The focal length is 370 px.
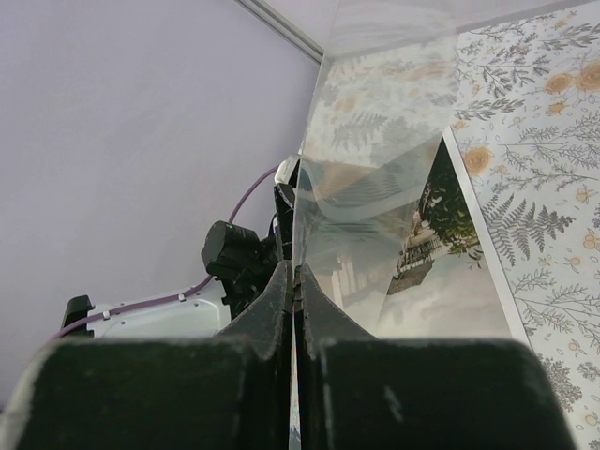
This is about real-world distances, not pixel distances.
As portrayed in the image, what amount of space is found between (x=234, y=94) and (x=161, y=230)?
0.365 metres

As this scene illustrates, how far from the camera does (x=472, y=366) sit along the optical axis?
1.29 inches

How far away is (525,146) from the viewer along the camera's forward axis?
0.508 meters

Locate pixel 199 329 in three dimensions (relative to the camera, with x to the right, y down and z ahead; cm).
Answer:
(-13.4, 13.9, 49.3)

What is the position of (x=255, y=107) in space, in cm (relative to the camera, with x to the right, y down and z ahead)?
(-10.7, -29.6, 91.3)

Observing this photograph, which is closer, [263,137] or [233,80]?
[233,80]

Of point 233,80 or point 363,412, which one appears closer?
point 363,412

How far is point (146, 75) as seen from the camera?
30.03 inches

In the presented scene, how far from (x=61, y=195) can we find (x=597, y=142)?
0.880m

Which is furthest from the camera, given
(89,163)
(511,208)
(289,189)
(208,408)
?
(89,163)

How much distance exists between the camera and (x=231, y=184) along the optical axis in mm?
920

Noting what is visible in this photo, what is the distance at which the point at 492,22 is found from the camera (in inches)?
23.87

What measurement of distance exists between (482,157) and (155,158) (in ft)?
2.127

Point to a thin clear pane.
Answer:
(375, 142)

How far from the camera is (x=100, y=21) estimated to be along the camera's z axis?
2.289 ft

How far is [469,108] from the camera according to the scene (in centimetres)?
59.4

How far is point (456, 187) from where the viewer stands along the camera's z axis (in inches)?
22.50

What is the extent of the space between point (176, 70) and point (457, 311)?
725mm
